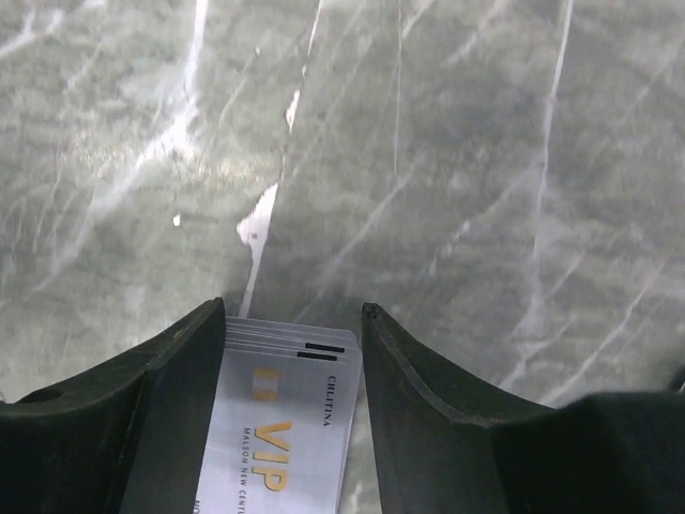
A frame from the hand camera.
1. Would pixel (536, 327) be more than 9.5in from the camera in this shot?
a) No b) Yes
a) No
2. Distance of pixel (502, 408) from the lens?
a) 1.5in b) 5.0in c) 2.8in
c) 2.8in
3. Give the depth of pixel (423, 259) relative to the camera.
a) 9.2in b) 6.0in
b) 6.0in
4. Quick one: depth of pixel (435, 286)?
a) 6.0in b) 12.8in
a) 6.0in
